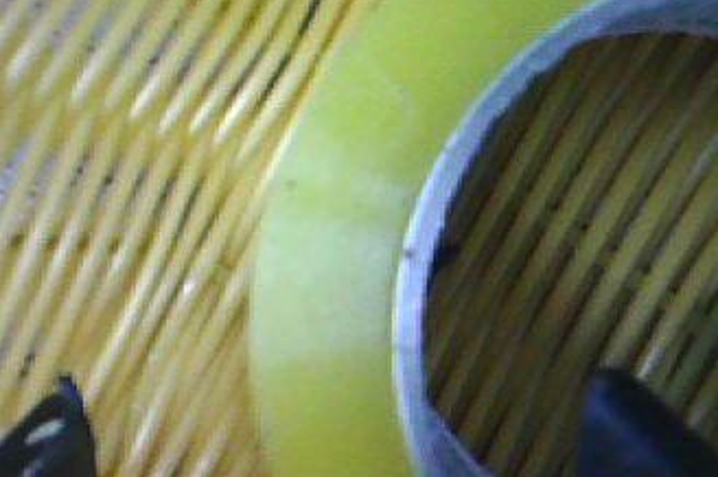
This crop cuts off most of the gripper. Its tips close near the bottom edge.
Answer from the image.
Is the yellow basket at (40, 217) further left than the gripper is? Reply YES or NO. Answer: YES.
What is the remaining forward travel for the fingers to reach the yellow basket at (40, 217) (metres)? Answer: Something like 0.038 metres.
